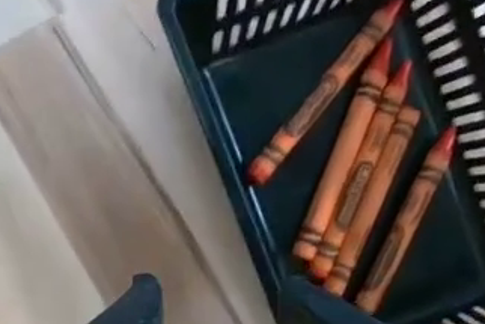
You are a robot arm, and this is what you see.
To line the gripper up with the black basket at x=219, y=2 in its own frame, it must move 2.5 in up.
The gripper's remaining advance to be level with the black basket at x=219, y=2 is 2.7 in.
